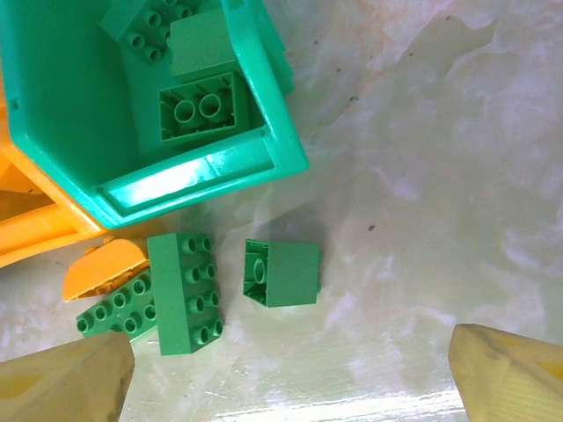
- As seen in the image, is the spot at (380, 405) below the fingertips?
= yes
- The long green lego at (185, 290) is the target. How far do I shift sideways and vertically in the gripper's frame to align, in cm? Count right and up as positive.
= [-5.4, -4.1]
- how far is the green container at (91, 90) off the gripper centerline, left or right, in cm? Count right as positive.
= -11.3
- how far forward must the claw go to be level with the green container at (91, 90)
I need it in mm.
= 138
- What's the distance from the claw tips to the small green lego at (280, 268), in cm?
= 7.6
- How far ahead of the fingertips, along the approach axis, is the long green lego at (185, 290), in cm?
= 7.7
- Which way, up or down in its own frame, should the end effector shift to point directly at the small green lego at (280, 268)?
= down
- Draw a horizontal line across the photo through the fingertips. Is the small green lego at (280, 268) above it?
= yes
